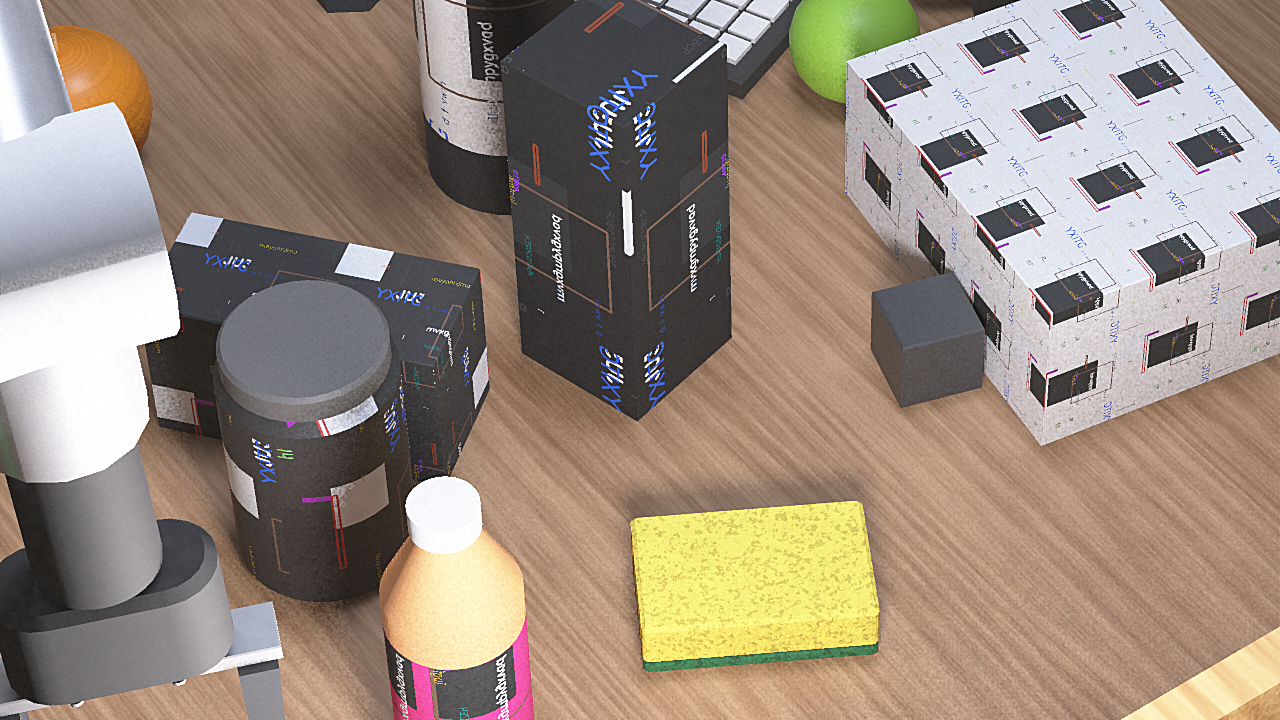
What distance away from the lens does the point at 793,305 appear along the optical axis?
1.818 metres

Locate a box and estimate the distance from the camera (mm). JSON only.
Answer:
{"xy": [620, 198], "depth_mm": 1666}

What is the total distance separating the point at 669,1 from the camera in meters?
1.951

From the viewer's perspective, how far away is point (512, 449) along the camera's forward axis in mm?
1757

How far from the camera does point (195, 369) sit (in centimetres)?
173.5

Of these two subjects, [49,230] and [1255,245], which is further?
[1255,245]

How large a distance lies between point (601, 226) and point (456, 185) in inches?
7.60

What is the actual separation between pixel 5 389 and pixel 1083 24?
32.55 inches

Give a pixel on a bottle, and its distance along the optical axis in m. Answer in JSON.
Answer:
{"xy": [454, 614], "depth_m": 1.520}

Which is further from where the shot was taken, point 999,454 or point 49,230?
point 999,454

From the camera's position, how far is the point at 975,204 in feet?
5.697

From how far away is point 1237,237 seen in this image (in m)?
1.716

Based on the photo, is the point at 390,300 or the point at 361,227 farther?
the point at 361,227

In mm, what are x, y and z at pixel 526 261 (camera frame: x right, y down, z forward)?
(-53, -46, 1749)

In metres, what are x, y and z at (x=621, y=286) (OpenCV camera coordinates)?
(-0.008, -0.033, 1.707)

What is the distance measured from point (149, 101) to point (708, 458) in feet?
1.139

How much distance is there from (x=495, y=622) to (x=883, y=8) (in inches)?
19.10

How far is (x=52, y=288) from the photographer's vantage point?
1088 mm

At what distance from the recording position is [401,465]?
1662 mm
